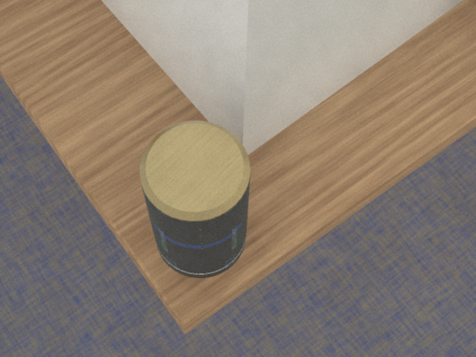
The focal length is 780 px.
Q: Find the distance between the can near column 197, row 196 and the camera. [m] Use a full sentence.
A: The camera is separated from the can near column 197, row 196 by 0.452 m.
Q: Find the distance between the surface at column 262, row 290 and the camera. [m] Use a full sentence.
A: The camera is separated from the surface at column 262, row 290 by 1.230 m.
Q: Find the distance between the surface at column 253, row 146 and the camera. [m] Use a full sentence.
A: The camera is separated from the surface at column 253, row 146 by 0.593 m.
Q: Find the distance between the surface at column 93, row 340 and the camera. [m] Use a full sentence.
A: The camera is separated from the surface at column 93, row 340 by 1.195 m.
Q: Find the distance between the surface at column 233, row 263 and the camera. [m] Use a full sentence.
A: The camera is separated from the surface at column 233, row 263 by 0.556 m.
Q: Find the distance between the surface at column 436, row 2 and the camera. [m] Use a full sentence.
A: The camera is separated from the surface at column 436, row 2 by 0.621 m.
